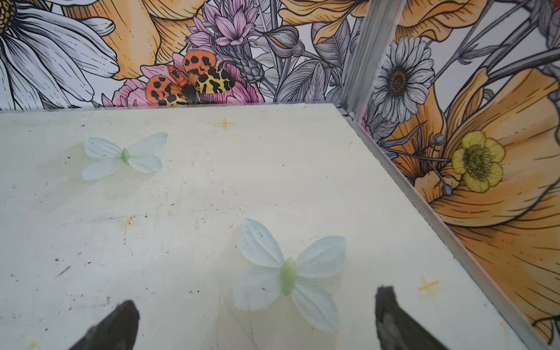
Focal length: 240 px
<question>What is the depth value of the surface at x=445, y=217?</question>
<answer>Its depth is about 34.0 centimeters.</answer>
<question>Find the distance between the surface at x=368, y=73 and the camera.</question>
<answer>About 44.4 centimeters.</answer>
<question>Camera distance of the surface at x=138, y=129?</question>
<answer>Its depth is about 32.9 centimeters.</answer>
